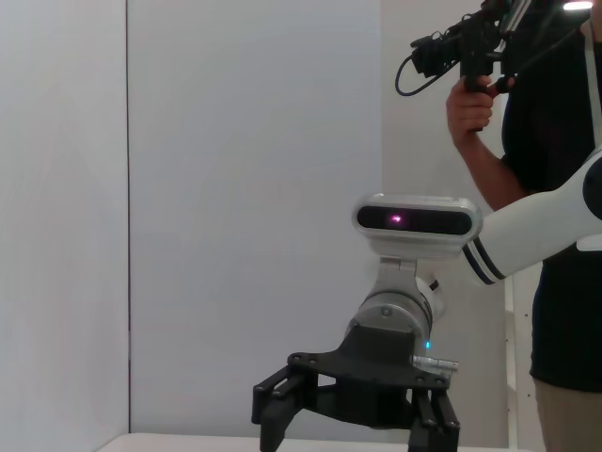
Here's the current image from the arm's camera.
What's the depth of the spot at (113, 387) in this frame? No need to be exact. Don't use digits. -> Eighty-one centimetres
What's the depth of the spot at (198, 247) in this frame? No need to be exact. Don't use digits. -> Eighty-five centimetres
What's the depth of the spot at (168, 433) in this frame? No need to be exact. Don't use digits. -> Eighty-four centimetres
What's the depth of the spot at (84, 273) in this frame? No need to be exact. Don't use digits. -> Seventy-four centimetres
